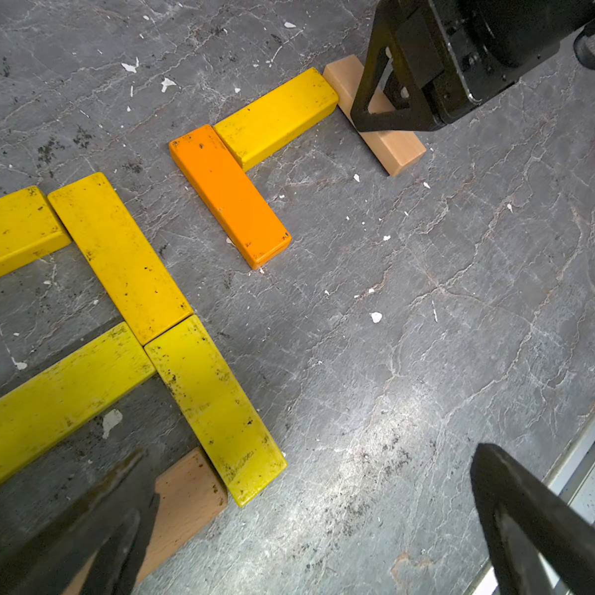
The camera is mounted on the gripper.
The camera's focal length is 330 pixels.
> How wide should I open the fingers to get around the orange block at <246, 217>? Roughly is fine. Say it as you would aloud.
Three centimetres.
> I'm about to grab the yellow building block at <266, 125>. How wide is it? Roughly is fine. Say it as you would aloud.
Three centimetres.
> Could you tell me how long the orange block at <246, 217> is in the real world? Roughly is fine. Say it as you would aloud.
Nine centimetres.
